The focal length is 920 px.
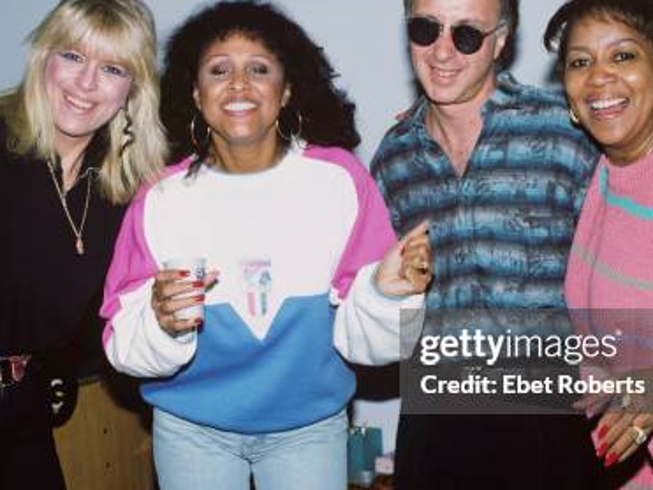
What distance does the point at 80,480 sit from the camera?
10.8 feet

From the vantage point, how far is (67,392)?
10.4ft

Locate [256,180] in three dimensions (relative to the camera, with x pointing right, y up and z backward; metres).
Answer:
(-0.17, 0.15, -2.15)

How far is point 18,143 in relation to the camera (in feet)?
7.50

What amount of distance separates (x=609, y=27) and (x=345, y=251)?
2.45 ft

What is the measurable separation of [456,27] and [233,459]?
111 cm

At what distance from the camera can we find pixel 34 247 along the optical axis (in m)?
2.29

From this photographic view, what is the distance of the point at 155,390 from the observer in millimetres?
2116

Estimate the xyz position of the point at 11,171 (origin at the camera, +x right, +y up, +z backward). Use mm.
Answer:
(-785, 182, -2266)

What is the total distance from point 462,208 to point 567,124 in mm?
311

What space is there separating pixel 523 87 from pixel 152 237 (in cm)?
94

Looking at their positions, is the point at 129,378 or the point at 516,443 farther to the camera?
the point at 129,378

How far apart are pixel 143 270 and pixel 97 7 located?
731mm

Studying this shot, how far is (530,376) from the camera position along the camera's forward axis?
2026 mm

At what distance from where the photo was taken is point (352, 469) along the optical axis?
11.5ft

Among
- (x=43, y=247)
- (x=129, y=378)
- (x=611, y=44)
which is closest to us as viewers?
(x=611, y=44)

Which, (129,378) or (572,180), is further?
(129,378)

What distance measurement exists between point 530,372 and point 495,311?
0.15 meters

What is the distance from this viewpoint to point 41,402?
2.42 metres

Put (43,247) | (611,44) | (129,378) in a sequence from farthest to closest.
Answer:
(129,378), (43,247), (611,44)

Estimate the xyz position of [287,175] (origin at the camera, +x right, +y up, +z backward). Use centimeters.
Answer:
(-9, 16, -215)

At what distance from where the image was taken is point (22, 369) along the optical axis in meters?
2.31

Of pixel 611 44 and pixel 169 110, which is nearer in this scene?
pixel 611 44
